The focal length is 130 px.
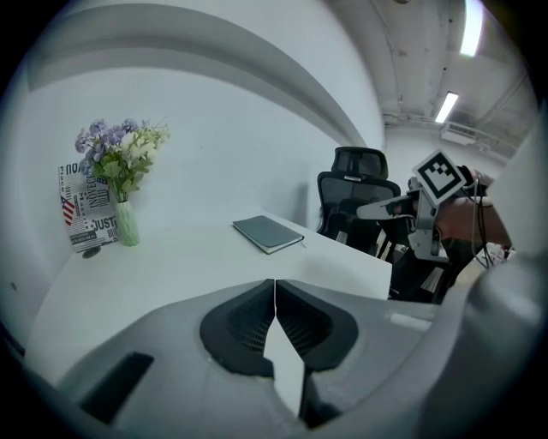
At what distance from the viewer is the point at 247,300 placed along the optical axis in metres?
0.072

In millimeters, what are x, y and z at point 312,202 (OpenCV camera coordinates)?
(306, -123, 1032)

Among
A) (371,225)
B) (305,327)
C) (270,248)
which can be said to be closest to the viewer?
(305,327)

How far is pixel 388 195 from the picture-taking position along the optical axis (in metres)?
0.552

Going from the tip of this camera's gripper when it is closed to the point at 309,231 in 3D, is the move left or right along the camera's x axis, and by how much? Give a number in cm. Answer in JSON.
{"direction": "right", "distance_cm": 12.1}

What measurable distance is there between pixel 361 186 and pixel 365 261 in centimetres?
50.2

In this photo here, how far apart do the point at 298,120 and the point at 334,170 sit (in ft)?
1.270

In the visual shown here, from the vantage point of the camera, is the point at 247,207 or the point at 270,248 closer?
the point at 270,248

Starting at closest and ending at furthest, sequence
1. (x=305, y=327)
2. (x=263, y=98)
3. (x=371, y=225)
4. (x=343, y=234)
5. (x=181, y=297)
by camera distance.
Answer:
(x=305, y=327)
(x=181, y=297)
(x=263, y=98)
(x=371, y=225)
(x=343, y=234)

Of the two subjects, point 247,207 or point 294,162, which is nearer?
point 247,207

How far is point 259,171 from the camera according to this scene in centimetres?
61.2

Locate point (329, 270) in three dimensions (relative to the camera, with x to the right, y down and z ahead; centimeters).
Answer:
(12.7, 12.3, 27.7)

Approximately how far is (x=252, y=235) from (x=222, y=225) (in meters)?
0.150

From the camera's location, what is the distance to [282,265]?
289 millimetres

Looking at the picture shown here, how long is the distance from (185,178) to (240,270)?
381mm

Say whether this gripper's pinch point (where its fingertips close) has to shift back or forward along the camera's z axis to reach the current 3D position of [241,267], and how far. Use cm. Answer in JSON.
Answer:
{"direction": "forward", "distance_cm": 15.8}

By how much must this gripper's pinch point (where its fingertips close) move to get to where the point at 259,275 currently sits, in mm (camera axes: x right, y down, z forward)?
(-39, 66, 141)

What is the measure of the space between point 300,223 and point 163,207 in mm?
857

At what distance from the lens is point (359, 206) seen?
69.3 centimetres

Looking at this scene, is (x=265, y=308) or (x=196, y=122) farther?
(x=196, y=122)

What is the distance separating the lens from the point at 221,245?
0.340 meters

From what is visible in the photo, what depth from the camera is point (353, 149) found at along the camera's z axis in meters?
0.594

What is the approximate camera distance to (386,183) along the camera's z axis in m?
0.542

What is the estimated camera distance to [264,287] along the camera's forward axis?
9.1 centimetres

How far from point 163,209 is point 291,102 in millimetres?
839

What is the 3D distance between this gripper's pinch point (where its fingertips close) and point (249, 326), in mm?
50

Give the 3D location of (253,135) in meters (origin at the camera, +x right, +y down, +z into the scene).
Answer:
(-0.095, -0.378, 0.528)
